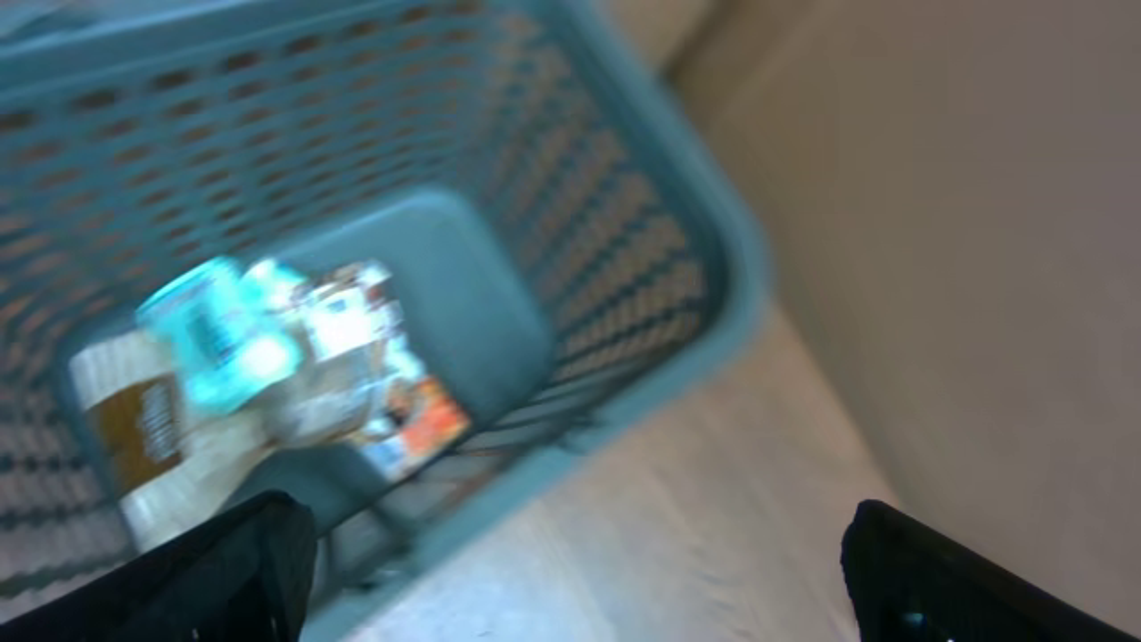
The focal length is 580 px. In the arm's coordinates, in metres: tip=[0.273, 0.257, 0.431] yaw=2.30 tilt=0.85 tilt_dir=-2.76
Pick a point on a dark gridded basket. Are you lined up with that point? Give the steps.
Dark gridded basket: at (446, 136)
Spot straight below the gripper: (420, 523)
Gap right in the image ≈ 0.012 m
Gap up in the image ≈ 0.308 m
Image right, in the arm's axes = (cos(yaw), sin(yaw)) = (cos(2.30), sin(2.30)) = (-0.666, 0.746)
Image up, in the arm's axes = (-sin(yaw), cos(yaw)) = (-0.746, -0.666)
Move = gap right × image right + gap up × image up = 0.012 × (-0.666, 0.746) + 0.308 × (-0.746, -0.666) = (-0.238, -0.196) m
New position = tip + move = (0.273, 0.257) + (-0.238, -0.196) = (0.035, 0.061) m
Length of the move = √((-0.238)² + (-0.196)²) = 0.308 m
Lined up (within 0.02 m)? 0.308 ≥ 0.02, so no
